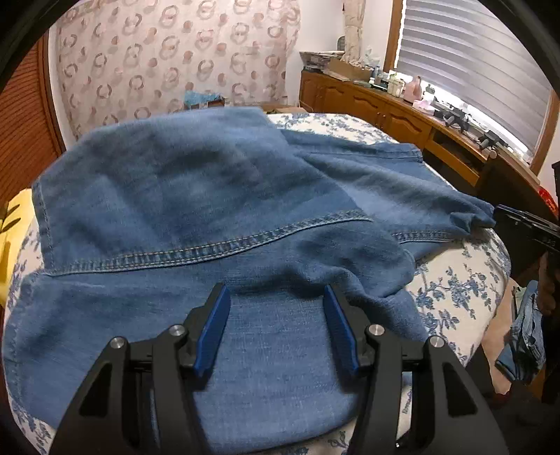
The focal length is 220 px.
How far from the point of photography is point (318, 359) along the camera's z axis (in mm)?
93

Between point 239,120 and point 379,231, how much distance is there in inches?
5.72

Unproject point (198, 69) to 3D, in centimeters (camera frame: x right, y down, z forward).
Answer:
(-69.4, -143.2, 140.0)

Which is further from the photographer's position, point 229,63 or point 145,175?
point 229,63

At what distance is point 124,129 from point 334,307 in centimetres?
18.6

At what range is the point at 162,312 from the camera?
101 mm

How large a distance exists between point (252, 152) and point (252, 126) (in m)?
0.047

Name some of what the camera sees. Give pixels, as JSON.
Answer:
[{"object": "yellow plush toy", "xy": [9, 238]}]

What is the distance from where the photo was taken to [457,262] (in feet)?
0.567

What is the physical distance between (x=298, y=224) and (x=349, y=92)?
68.80 inches

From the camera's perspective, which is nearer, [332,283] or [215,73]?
[332,283]

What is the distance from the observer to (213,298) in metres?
0.096

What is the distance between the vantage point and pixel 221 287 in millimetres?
105

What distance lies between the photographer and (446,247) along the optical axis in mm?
186

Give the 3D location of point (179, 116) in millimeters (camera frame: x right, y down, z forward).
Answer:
(-76, -90, 137)

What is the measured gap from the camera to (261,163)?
0.487 feet

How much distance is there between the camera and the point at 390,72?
1.293 meters

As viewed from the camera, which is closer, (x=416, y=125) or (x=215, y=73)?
(x=416, y=125)
